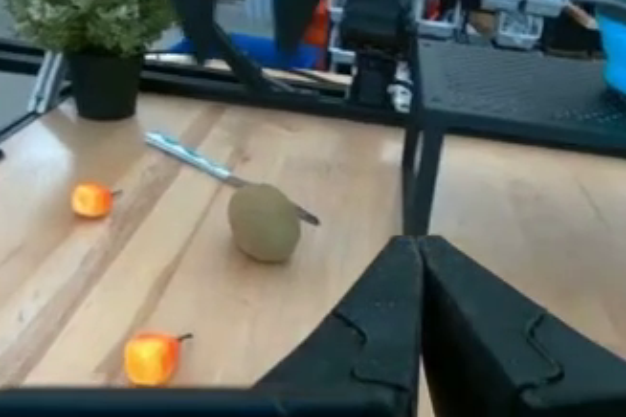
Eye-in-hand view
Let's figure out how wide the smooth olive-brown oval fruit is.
~5.3 centimeters
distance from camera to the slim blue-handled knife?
~63.2 centimeters
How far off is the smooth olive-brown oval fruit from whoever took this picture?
~46.8 centimeters
